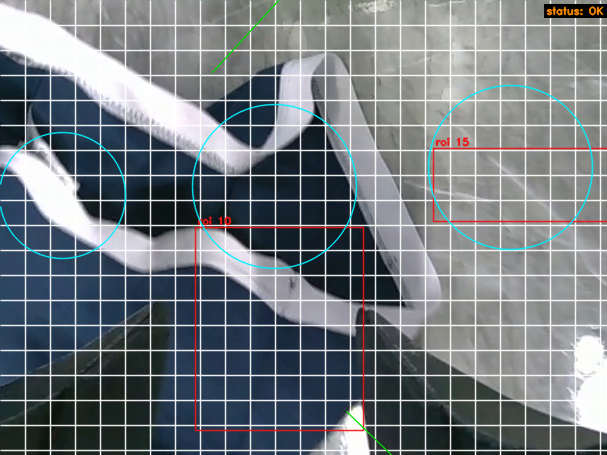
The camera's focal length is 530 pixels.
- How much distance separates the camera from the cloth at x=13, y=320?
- 21.5 cm
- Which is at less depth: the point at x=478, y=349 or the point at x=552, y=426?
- the point at x=552, y=426
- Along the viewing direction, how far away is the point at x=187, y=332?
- 20.9 cm
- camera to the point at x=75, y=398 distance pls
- 8.3 cm
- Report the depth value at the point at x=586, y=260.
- 18.2 cm
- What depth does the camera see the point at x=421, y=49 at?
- 20.0 cm
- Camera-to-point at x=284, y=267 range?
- 20.4 cm
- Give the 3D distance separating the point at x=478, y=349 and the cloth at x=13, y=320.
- 18.6 cm
